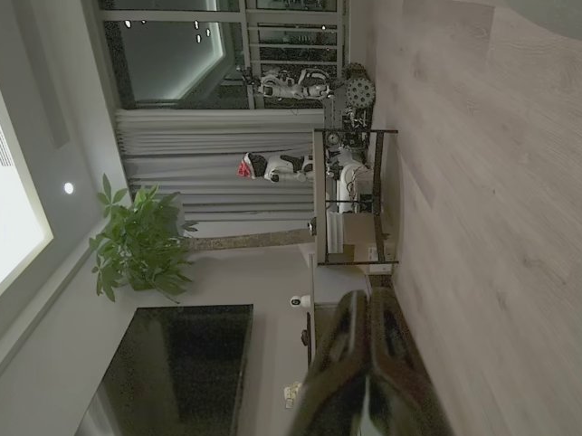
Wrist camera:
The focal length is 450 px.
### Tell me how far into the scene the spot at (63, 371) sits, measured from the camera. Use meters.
2.98

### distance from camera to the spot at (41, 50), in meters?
3.85

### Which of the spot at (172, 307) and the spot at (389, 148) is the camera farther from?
spot at (172, 307)

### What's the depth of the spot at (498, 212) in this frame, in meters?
1.14

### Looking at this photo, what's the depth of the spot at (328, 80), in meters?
3.43

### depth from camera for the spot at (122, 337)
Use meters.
3.10

